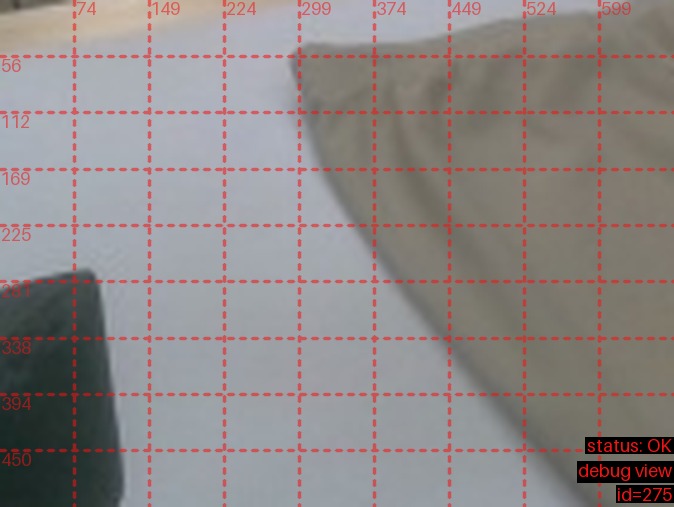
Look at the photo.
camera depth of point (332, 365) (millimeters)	260
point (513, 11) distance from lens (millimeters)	432
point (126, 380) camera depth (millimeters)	262
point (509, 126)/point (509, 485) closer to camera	point (509, 485)
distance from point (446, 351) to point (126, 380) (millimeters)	78
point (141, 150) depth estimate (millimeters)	351
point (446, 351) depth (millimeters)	261
